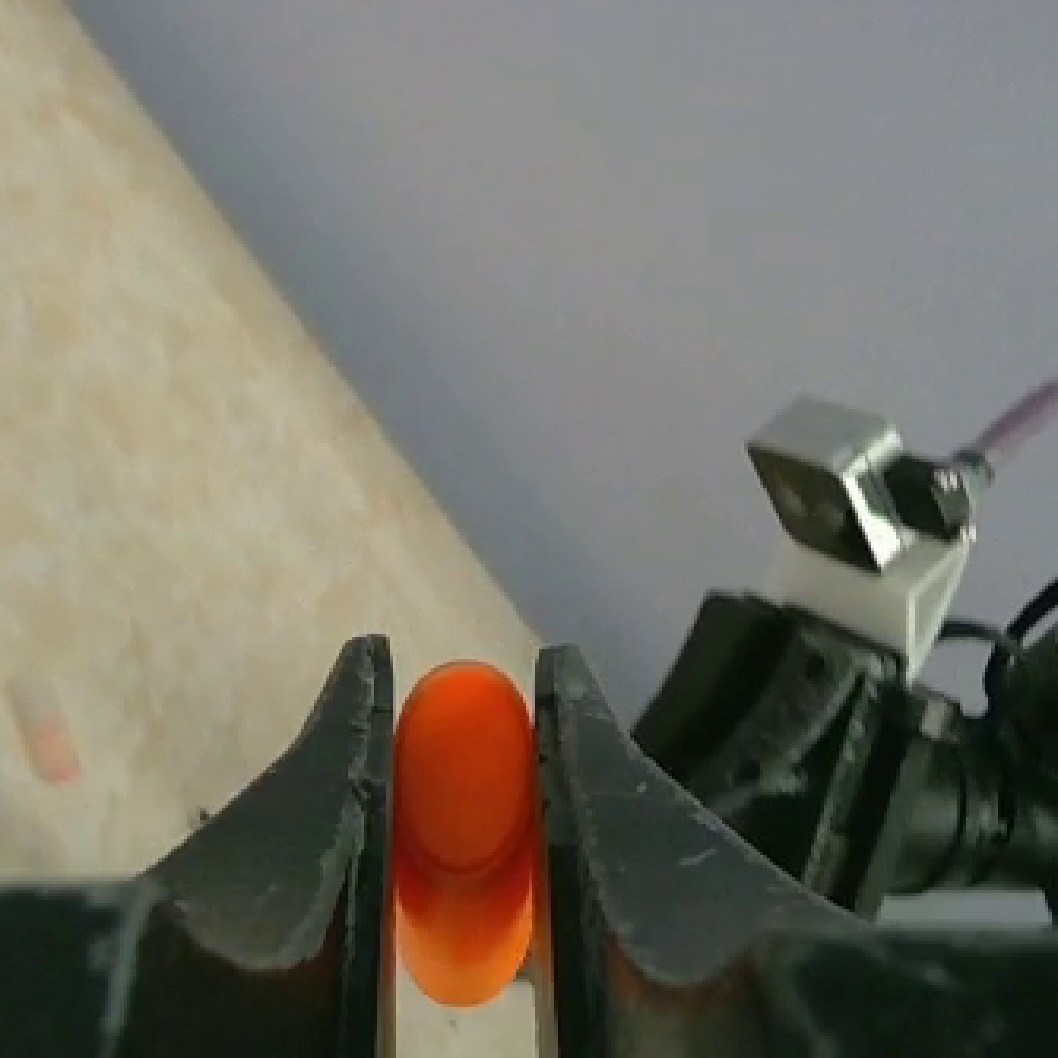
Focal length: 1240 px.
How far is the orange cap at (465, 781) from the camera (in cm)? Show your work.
True span ≈ 3.7 cm
Opposite edges: (465, 660), (465, 1005)
Span in the image = 1005 - 660 = 345 px
Distance = focal length · true span / span in the image = 1240 · 3.7 / 345 = 13.3 cm
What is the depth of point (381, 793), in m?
0.10
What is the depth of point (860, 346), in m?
0.72
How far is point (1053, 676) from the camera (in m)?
0.35
